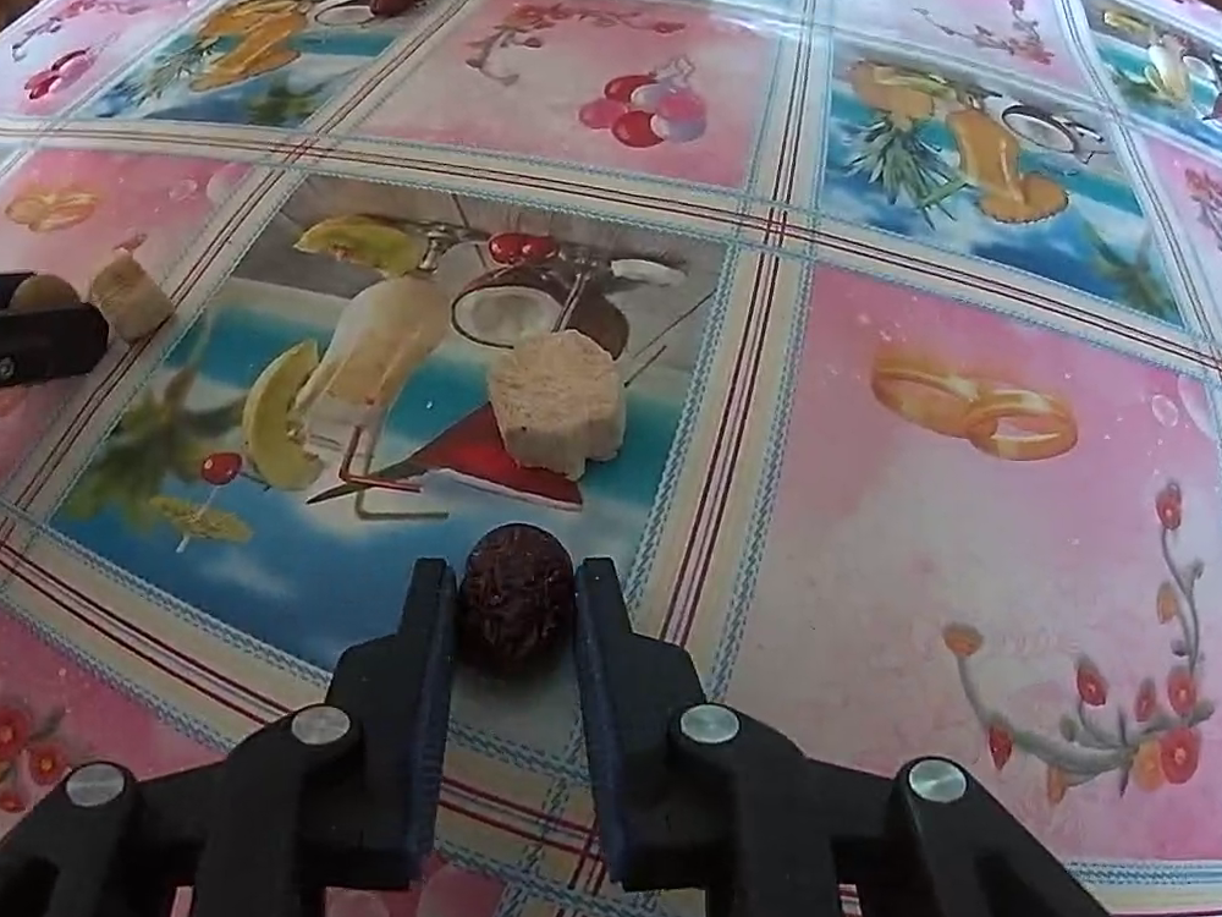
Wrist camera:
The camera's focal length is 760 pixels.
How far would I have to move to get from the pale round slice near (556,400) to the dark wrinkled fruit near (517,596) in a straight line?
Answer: Measured in 3D, the distance from the pale round slice to the dark wrinkled fruit is 0.04 m.
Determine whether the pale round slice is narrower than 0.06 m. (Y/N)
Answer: Y.
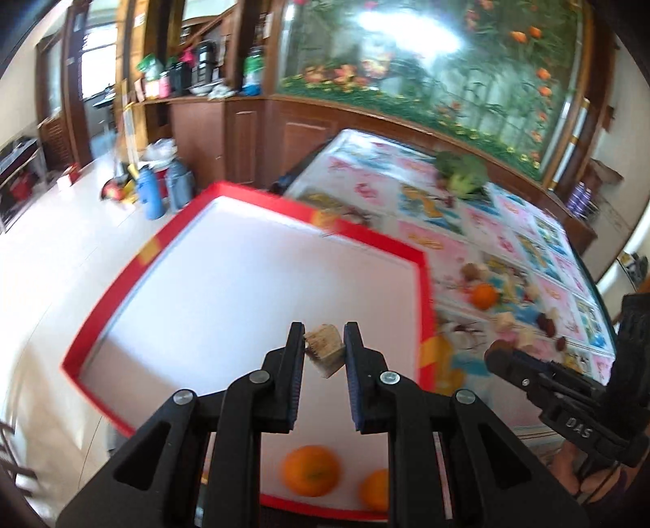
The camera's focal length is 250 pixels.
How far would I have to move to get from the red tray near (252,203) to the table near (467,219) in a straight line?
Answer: Measured in 3D, the distance from the red tray to the table is 0.38 m.
